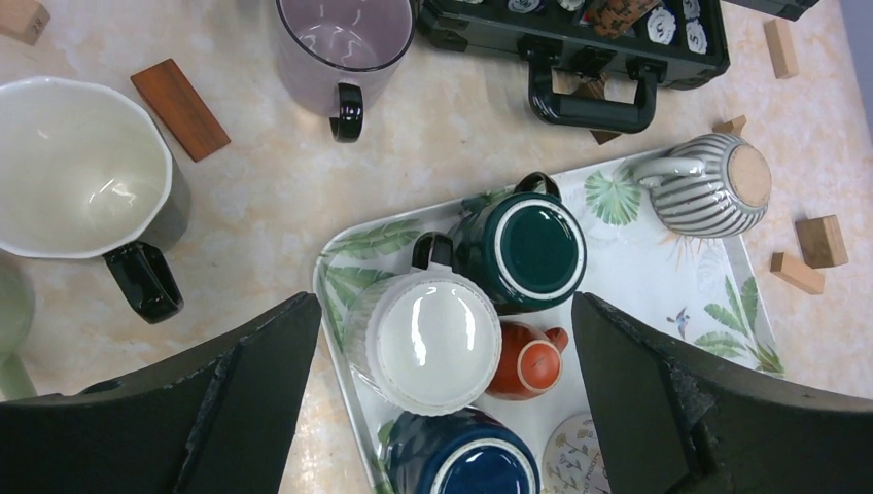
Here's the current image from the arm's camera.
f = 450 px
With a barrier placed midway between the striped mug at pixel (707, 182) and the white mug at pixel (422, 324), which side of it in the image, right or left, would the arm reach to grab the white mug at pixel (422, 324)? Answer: left
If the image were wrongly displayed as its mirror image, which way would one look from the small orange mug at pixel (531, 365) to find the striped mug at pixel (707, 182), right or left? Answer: left
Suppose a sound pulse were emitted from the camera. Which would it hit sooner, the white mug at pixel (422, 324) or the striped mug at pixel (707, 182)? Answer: the white mug
